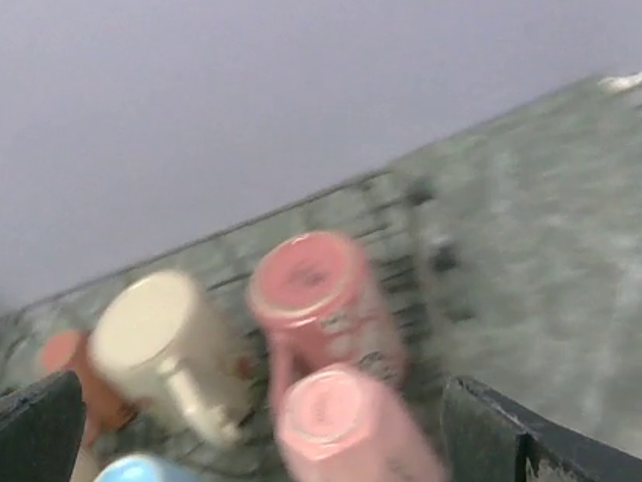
Ignoring sideways offset, the pink mug at pixel 354,447 is ahead of the fingertips along the approach axis by 0.069 meters.
Ignoring sideways offset, the tan mug at pixel 161,343 is ahead of the fingertips along the approach axis by 0.183 meters.
The left/right gap between the gripper fingers and the tan mug at pixel 161,343 measures 0.088 meters to the left.
The lateral offset of the pink mug at pixel 354,447 from the gripper fingertips is 0.040 meters to the right.
